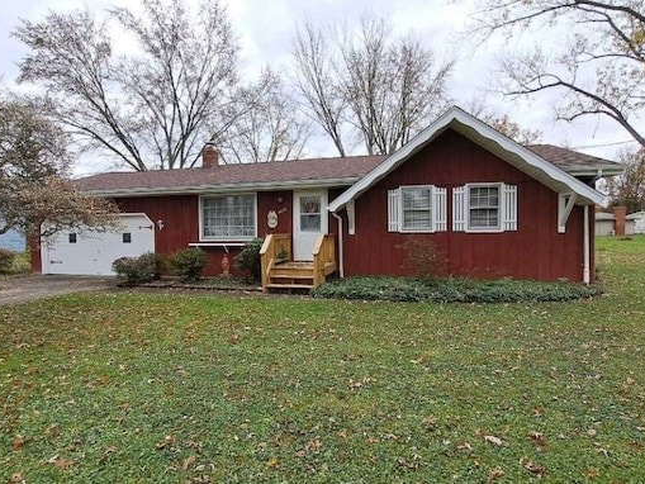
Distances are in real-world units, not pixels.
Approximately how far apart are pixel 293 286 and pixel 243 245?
100 inches

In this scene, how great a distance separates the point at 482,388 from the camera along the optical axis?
13.5ft

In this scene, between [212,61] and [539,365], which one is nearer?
[539,365]

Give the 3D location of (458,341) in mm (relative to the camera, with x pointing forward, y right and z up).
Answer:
(5732, 1798, -1330)

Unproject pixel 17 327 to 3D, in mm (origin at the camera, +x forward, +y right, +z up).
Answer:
(6477, -5008, -1403)

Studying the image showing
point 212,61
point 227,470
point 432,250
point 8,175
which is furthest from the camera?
point 212,61

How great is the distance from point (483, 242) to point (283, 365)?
7012 mm

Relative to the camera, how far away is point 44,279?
40.8ft

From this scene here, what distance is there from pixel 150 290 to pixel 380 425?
848 centimetres

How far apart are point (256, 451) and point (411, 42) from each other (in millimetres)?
25877

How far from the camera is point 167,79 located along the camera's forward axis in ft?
81.2

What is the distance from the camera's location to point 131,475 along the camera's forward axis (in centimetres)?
262

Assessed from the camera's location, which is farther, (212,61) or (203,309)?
(212,61)

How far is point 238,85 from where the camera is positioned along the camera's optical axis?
25.9 m

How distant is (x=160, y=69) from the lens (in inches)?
964

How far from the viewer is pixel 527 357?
506 centimetres

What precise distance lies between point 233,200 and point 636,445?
34.0ft

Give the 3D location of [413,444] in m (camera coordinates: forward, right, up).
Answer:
(3.08, 0.65, -1.46)

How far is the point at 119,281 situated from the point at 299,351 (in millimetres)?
8157

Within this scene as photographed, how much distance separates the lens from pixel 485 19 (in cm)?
1638

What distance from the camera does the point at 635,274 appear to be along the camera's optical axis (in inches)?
496

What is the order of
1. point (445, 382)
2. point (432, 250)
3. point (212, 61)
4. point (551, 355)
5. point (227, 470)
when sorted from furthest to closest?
point (212, 61)
point (432, 250)
point (551, 355)
point (445, 382)
point (227, 470)

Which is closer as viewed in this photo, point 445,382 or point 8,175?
point 445,382
